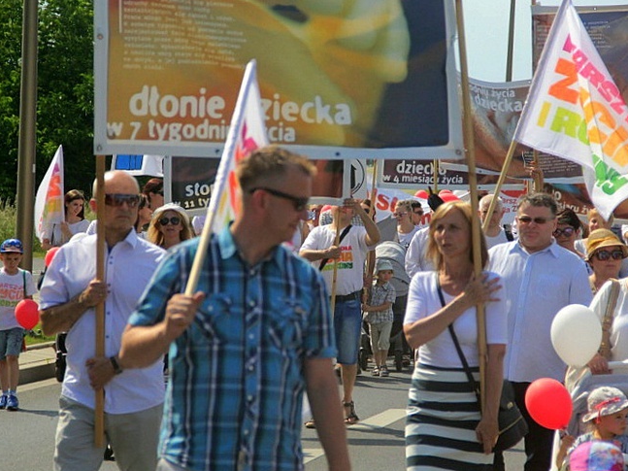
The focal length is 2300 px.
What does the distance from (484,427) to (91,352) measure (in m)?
1.74

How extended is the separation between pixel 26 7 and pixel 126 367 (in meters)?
21.1

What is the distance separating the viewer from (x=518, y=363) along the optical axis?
12225 millimetres

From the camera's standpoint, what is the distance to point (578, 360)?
11066 millimetres

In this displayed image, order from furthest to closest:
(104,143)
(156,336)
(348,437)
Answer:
(348,437)
(104,143)
(156,336)

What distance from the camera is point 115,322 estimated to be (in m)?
10.1

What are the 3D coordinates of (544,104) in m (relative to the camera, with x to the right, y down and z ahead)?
(1.26, -0.72, 12.61)

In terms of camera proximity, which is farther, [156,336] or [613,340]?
[613,340]

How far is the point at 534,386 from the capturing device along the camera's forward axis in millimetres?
10433

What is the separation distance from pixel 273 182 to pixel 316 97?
11.9 ft

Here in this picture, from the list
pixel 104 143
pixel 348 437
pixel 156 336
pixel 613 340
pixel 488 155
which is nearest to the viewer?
pixel 156 336

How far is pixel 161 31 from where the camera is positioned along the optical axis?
10.1m

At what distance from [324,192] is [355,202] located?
2.94 ft

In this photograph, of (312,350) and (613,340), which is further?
(613,340)

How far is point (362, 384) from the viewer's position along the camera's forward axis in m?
23.5

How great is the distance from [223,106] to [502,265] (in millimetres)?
2734

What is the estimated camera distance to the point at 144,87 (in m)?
10.0

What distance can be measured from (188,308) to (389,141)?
13.4 ft

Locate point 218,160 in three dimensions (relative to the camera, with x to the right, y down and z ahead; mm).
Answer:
(-861, -676, 20796)

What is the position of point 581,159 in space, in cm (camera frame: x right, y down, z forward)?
(144, -41, 1240)

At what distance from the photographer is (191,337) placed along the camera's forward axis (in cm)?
666

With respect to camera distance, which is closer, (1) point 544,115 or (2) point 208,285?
(2) point 208,285

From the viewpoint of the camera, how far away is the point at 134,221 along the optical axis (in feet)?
34.1
